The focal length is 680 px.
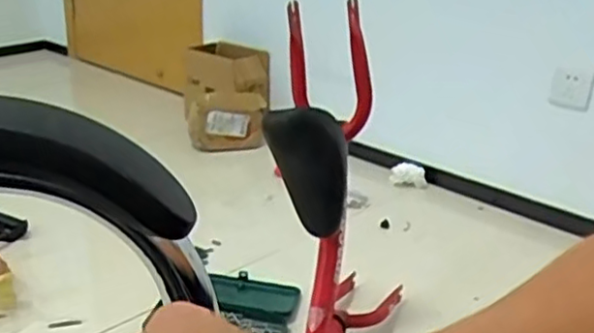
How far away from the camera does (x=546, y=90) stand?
1581mm

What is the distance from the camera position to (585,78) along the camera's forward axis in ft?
5.097

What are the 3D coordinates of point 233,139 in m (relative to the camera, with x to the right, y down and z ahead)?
(-0.188, -0.078, 1.980)

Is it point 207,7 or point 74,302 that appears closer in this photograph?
point 74,302

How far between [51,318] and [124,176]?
3.380ft

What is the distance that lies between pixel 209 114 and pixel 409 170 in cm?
57.7

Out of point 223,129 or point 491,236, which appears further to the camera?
point 223,129

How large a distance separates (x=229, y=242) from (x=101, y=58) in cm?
123.3

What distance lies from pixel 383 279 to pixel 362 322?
21.0 centimetres

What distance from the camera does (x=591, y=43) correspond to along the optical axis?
64.14 inches

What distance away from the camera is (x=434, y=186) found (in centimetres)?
181.0

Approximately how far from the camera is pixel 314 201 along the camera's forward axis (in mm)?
1046

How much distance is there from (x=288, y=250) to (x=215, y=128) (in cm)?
60.3

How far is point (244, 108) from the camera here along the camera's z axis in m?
2.036

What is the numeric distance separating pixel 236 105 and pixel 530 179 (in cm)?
83.3

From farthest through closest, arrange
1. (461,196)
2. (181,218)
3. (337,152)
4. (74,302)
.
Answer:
(461,196) → (74,302) → (337,152) → (181,218)

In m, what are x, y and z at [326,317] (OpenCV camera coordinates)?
(0.046, 0.243, 1.094)

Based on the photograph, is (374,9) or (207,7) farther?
(207,7)

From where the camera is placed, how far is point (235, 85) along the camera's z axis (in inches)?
79.91

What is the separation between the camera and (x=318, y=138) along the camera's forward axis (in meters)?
1.005

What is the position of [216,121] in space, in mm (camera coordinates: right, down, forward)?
(-234, -131, 1962)

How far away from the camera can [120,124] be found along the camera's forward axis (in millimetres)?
2277

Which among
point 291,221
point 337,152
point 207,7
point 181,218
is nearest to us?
point 181,218
